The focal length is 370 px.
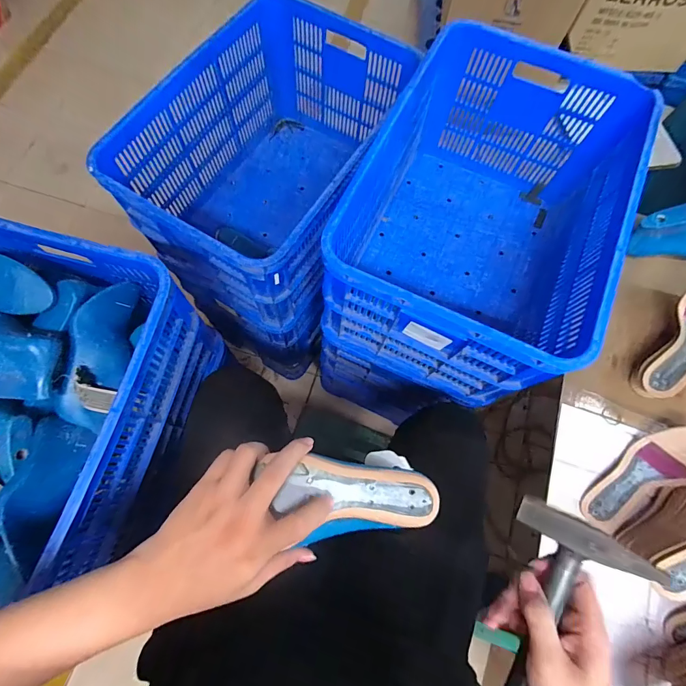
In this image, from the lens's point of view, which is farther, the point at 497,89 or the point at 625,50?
the point at 625,50

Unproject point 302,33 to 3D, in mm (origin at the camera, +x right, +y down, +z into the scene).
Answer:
(-101, -760, 899)

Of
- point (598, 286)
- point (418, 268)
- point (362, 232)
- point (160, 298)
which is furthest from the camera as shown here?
point (418, 268)

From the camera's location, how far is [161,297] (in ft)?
1.642

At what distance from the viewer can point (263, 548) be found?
0.291 m

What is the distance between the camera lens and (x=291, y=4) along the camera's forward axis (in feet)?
2.773

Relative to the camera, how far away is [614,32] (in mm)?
1788

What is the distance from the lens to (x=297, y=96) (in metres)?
1.047

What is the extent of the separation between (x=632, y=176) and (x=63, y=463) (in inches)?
39.61

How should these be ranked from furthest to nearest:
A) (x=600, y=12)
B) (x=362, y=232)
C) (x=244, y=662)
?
(x=600, y=12), (x=362, y=232), (x=244, y=662)

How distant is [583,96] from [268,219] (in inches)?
29.96

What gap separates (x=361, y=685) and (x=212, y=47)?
1114 millimetres

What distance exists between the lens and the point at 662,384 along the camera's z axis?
24.17 inches

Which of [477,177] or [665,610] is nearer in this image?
[665,610]

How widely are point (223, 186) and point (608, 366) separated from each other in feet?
3.239

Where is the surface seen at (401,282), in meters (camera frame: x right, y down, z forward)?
(0.140, -0.148, 0.893)

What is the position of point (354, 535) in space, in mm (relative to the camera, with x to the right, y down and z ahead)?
(15, 255, 488)

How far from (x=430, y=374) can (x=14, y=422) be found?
70.0 cm

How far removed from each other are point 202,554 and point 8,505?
1.133 feet

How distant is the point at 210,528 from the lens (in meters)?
0.299

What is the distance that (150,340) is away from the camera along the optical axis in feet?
1.610

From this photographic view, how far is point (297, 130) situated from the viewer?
1.094 metres

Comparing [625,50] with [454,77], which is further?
[625,50]
